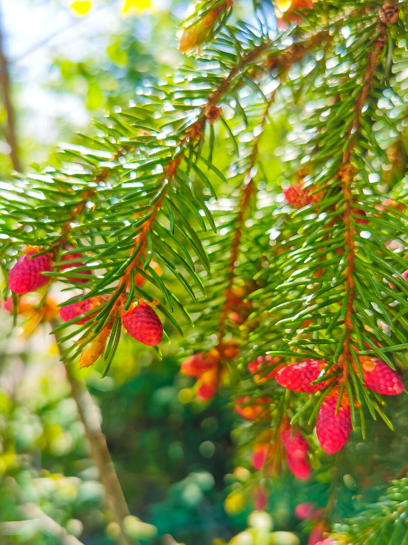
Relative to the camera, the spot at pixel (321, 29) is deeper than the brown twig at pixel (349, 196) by 3.7 centimeters.
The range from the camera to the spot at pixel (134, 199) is 19.4 centimeters.
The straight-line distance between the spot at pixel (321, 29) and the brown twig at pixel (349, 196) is 7.3 centimeters.
